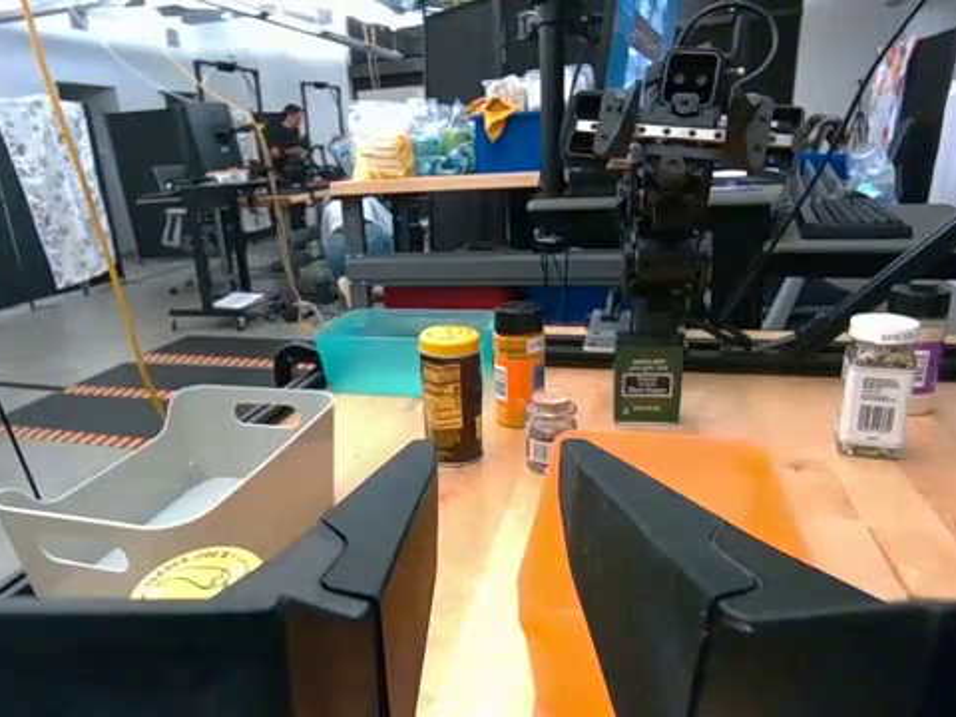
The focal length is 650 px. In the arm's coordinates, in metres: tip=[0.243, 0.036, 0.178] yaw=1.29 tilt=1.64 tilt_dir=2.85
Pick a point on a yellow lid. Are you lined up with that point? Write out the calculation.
Yellow lid: at (449, 341)
Where the gripper would land, going straight down: below the picture
Offset right in the picture ≈ -0.003 m
Offset up in the picture ≈ 0.394 m
Picture right, in the arm's axes = (cos(yaw), sin(yaw)) = (cos(1.29), sin(1.29)) = (0.277, 0.961)
Picture up, in the arm's axes = (-sin(yaw), cos(yaw)) = (-0.961, 0.277)
Move = offset right × picture right + offset up × picture up = -0.003 × (0.277, 0.961) + 0.394 × (-0.961, 0.277) = (-0.379, 0.106) m
Target = tip + move = (0.243, 0.036) + (-0.379, 0.106) = (-0.136, 0.142) m
Distance to move = √((-0.379)² + 0.106²) = 0.394 m
Lined up (within 0.02 m)? 0.394 ≥ 0.02, so no
